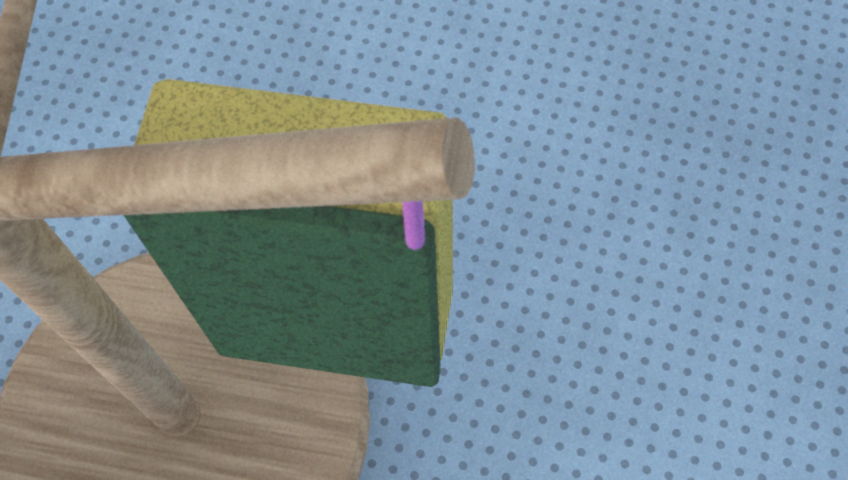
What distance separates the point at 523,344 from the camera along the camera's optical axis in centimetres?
39.9

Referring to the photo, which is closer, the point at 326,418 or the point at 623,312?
the point at 326,418

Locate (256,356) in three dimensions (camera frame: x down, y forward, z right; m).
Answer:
(0.032, 0.278, -0.046)

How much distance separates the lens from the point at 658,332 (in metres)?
0.400

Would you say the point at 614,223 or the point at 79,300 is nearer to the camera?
the point at 79,300

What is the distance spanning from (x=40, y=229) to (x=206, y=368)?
16.5 centimetres

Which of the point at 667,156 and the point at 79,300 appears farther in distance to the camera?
the point at 667,156

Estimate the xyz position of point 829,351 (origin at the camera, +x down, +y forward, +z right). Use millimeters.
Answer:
(44, 395, 160)

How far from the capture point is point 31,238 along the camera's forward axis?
223 mm

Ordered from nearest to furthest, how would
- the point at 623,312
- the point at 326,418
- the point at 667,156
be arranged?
the point at 326,418 → the point at 623,312 → the point at 667,156

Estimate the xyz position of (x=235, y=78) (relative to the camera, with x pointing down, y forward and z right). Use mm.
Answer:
(-73, 454, -85)

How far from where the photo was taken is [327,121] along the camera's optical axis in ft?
0.662

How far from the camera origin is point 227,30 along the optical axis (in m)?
0.465

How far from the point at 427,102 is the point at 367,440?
0.508 feet

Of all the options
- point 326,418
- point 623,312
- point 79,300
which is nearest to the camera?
point 79,300

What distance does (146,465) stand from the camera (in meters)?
0.368

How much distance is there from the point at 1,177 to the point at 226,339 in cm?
8.7

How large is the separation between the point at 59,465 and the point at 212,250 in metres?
0.199

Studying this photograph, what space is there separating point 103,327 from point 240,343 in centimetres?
3.8

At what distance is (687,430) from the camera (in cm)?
38.4

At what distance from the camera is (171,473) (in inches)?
14.44

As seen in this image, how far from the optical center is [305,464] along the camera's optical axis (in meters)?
0.367

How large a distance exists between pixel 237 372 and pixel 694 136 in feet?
0.718
